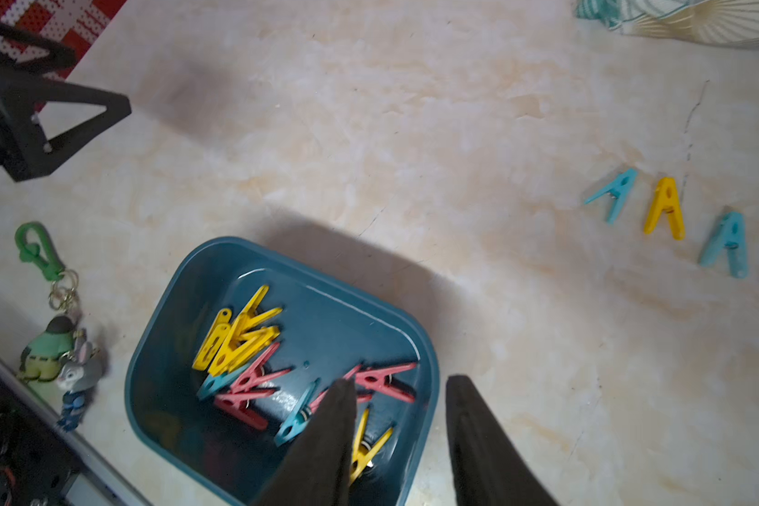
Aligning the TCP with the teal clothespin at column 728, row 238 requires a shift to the right.
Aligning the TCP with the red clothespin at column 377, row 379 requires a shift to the left.
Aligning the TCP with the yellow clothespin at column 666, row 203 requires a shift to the right.
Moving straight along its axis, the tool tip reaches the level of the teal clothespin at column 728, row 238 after 7.3 inches.
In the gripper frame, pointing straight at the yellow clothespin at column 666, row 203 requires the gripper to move down.
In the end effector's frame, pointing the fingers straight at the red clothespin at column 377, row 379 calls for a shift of 0.7 inches left and 6.0 inches down.
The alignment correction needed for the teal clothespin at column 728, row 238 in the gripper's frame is 11.8 inches right and 1.7 inches down.
